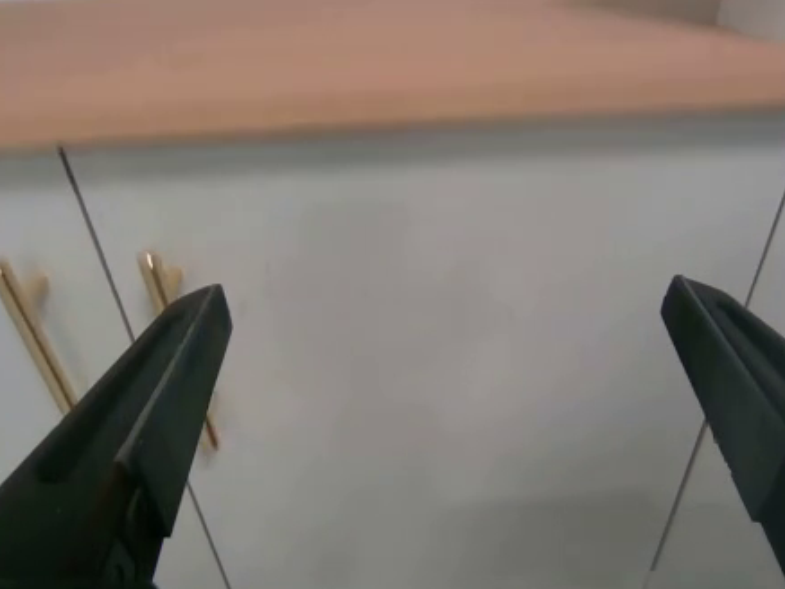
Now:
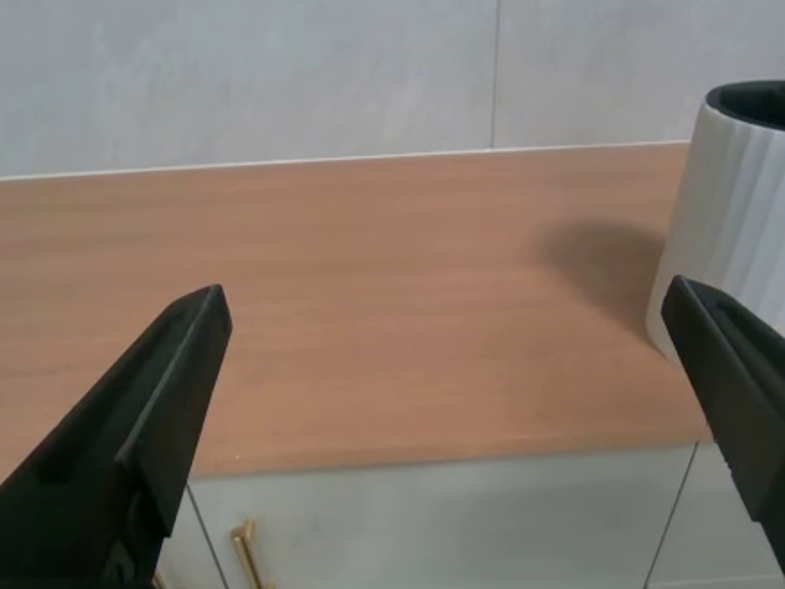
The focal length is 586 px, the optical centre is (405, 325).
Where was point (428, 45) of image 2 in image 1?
out of view
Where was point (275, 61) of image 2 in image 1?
out of view
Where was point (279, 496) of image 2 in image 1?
[196, 170]
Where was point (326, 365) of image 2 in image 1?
[279, 46]
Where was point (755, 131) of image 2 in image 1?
out of view
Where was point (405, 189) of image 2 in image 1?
out of view
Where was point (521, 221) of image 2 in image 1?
out of view
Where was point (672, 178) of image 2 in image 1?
out of view
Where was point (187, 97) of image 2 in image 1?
out of view
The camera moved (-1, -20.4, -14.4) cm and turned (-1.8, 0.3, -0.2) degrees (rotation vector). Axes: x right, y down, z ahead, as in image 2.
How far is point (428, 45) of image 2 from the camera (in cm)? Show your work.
In image 1: out of view, so can't triangulate
Depth by eye: about 78.1 cm
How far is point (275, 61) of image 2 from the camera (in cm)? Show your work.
In image 1: out of view, so can't triangulate
Depth by eye: about 77.5 cm
